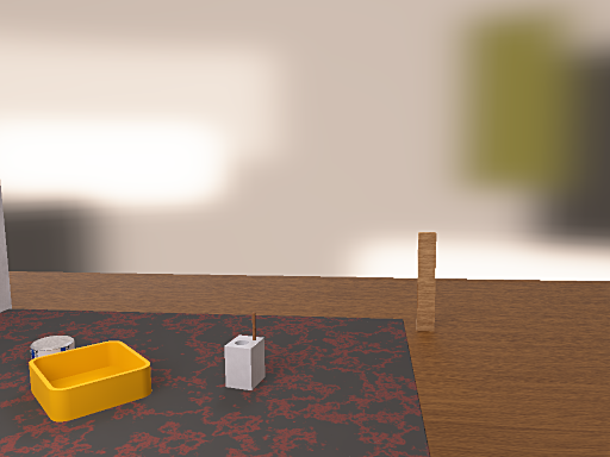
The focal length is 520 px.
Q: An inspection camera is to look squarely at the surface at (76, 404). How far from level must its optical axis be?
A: 0 deg.
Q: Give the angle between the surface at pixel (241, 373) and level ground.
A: 90 deg.
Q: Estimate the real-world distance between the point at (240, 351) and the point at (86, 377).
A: 0.317 meters.
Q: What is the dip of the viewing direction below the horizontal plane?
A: 8 deg.
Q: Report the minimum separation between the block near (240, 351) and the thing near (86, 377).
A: 0.134 meters.
